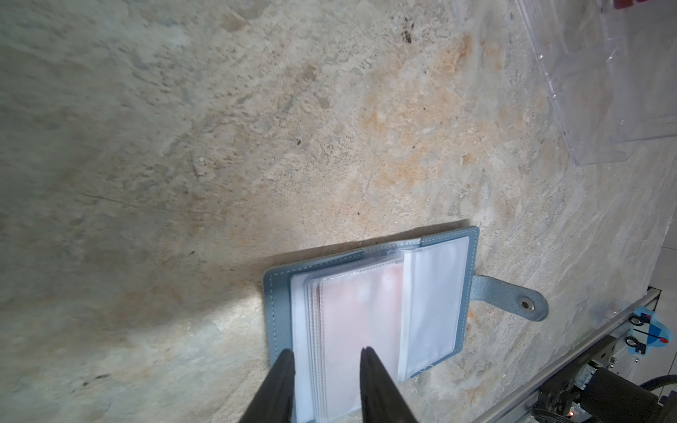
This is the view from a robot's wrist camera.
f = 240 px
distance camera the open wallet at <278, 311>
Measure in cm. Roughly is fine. Around 12 cm.
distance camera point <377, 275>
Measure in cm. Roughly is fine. Around 13 cm.
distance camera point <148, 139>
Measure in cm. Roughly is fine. Around 9 cm.
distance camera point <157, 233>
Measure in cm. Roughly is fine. Around 10 cm.
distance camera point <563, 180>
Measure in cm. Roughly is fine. Around 23 cm.
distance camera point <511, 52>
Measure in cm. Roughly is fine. Around 16 cm.
